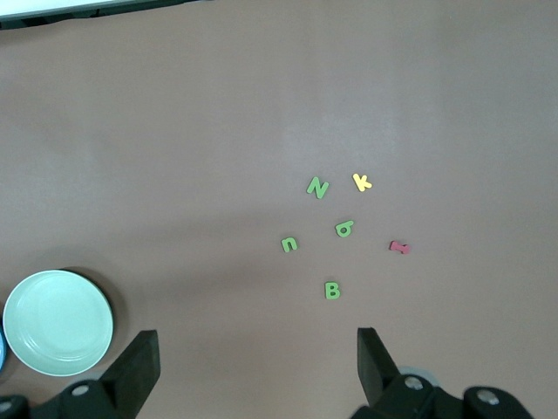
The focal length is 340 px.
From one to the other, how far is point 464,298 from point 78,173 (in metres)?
0.738

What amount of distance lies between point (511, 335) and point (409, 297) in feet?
0.676

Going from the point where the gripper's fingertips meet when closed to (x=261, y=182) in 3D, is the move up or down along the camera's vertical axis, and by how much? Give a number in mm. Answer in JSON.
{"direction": "up", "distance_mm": 111}

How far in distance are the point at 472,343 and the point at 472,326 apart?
0.106 feet

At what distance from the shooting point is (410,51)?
1.887 ft

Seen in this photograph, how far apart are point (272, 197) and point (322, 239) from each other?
117 mm

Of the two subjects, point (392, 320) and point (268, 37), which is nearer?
point (268, 37)

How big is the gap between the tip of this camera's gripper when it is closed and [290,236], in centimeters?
44.6

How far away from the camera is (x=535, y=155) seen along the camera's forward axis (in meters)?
0.588

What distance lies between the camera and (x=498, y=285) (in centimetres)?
61.1

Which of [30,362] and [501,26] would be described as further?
[30,362]

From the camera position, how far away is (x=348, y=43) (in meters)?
0.576

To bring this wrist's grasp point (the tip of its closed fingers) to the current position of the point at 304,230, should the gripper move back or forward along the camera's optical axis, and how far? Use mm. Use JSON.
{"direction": "forward", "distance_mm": 444}

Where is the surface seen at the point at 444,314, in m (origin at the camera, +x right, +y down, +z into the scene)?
(0.302, 0.191, 0.619)

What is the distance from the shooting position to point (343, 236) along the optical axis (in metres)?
0.604

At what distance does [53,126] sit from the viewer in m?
0.598

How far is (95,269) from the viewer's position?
62.2 centimetres

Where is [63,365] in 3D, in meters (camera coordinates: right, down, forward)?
(-0.408, 0.289, 0.626)

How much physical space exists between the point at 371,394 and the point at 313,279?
49.4 cm

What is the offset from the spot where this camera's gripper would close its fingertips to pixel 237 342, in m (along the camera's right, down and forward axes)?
(-0.070, 0.187, 0.467)

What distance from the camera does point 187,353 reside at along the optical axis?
63.5 cm

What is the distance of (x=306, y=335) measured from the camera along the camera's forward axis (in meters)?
0.627

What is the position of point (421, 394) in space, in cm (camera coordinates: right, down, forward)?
(4.1, 5.4, 9.8)

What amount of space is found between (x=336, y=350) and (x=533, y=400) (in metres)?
0.385
